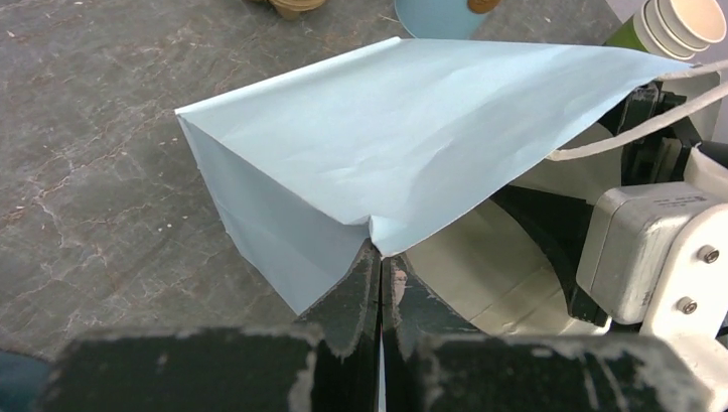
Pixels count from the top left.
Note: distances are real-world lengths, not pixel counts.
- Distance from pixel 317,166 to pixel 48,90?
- In the real scene, pixel 48,90 and pixel 317,166 are separated by 31.7 cm, point to point.
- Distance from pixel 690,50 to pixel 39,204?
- In the real scene, pixel 39,204 and pixel 690,50 are separated by 65.4 cm, point to point.
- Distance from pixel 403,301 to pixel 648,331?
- In the real scene, pixel 648,331 and pixel 403,301 are separated by 10.2 cm, point to point.
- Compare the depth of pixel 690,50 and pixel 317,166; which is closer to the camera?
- The nearer to the camera, of pixel 690,50 and pixel 317,166, is pixel 317,166.
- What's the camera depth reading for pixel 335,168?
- Measured from the camera, pixel 335,168 is 17.4 cm away.
